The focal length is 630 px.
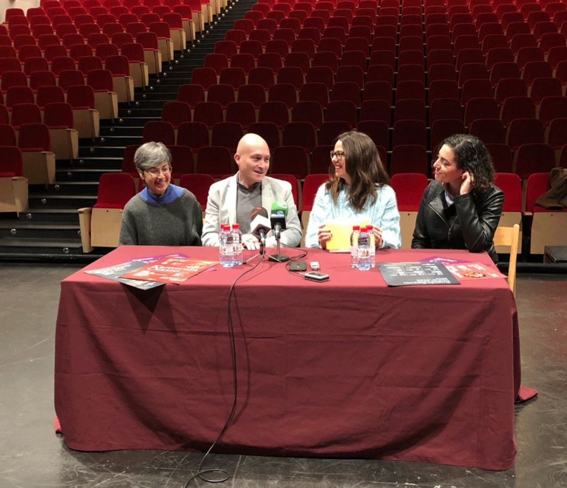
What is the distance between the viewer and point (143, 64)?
7910mm

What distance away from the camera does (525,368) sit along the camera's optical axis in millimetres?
3018

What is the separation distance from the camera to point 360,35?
8398 mm

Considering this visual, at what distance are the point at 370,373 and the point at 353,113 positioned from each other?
177 inches

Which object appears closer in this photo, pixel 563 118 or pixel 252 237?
pixel 252 237

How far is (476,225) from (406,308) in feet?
1.99

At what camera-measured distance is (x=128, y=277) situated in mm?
2207

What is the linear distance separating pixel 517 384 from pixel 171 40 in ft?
25.2

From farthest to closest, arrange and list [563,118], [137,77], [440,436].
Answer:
[137,77] > [563,118] > [440,436]

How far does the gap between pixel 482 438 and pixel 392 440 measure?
0.97 ft

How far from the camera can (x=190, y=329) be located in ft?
7.11

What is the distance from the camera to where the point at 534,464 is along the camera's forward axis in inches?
85.4

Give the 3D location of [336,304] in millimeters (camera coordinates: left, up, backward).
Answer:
(-174, -199, -2078)

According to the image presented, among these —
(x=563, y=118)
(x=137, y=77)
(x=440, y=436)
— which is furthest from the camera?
(x=137, y=77)

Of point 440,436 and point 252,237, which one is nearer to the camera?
point 440,436

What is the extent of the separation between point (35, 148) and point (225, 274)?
456 cm

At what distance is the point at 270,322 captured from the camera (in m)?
2.12

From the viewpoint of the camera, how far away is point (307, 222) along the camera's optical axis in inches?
202

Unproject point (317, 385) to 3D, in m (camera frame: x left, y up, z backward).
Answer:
(-0.11, -0.48, -2.15)

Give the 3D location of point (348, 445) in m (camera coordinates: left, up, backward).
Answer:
(-0.22, -0.69, -2.18)

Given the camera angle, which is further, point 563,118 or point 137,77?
point 137,77

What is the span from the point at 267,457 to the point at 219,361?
1.29ft

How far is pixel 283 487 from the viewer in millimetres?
2064
